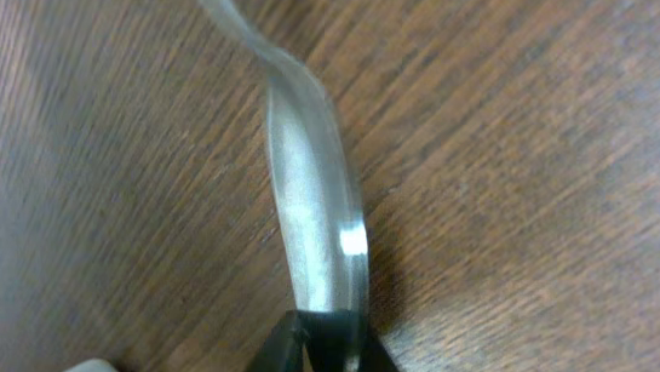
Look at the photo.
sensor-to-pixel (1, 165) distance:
13.3 centimetres
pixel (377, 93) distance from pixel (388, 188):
2.0 centimetres
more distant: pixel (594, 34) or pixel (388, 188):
pixel (388, 188)
